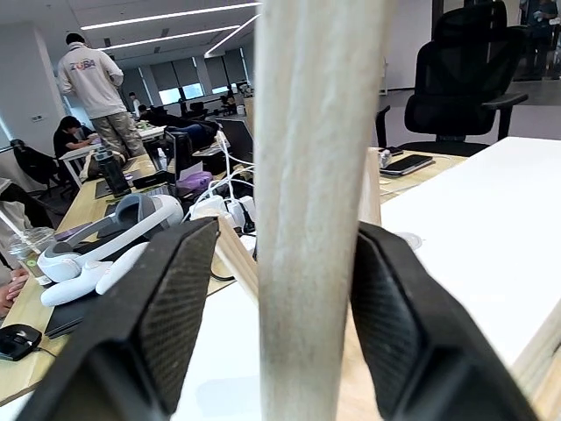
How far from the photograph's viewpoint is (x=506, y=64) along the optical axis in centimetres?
129.4

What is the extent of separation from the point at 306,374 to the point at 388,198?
64.7cm

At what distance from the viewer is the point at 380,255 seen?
0.069 meters

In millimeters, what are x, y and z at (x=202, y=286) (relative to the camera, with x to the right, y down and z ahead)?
(-25, 22, 85)

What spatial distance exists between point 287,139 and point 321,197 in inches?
0.64

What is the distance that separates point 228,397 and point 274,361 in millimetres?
296

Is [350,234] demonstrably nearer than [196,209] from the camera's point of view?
Yes

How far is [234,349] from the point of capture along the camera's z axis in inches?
14.56

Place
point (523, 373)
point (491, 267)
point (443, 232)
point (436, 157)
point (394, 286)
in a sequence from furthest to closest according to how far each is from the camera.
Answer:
point (436, 157) > point (443, 232) > point (491, 267) > point (523, 373) > point (394, 286)

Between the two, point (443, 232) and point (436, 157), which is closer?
point (443, 232)

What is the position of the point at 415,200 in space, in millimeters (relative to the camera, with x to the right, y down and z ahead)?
(313, -40, 610)

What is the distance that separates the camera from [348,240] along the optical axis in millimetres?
68

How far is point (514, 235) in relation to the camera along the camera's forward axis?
0.442 meters

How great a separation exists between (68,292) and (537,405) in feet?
2.259

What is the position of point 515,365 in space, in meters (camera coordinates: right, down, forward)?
(0.249, 0.155, 0.277)

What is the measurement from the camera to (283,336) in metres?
0.077

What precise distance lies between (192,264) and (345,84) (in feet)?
0.204

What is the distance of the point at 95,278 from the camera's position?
0.509 m

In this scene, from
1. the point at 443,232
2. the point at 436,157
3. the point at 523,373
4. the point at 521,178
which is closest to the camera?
the point at 523,373

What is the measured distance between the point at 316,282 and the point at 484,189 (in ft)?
2.248

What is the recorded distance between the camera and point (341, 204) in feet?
0.216

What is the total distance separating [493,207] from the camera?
1.709ft
